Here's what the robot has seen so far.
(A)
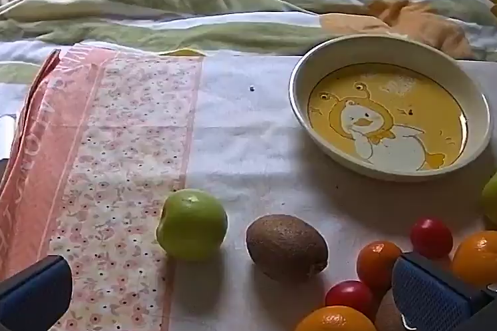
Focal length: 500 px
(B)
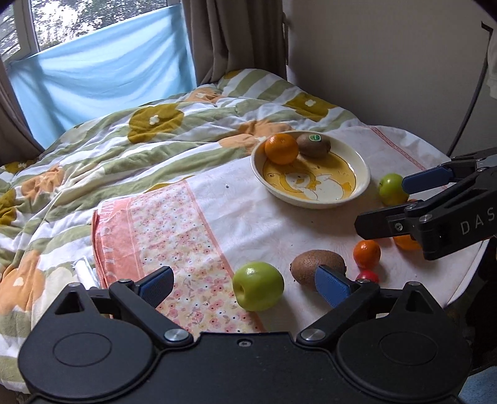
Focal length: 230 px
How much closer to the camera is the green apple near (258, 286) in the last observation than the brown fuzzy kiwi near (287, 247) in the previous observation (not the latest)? 12.3 centimeters.
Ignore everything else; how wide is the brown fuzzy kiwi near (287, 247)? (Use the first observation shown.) 5.8 centimeters.
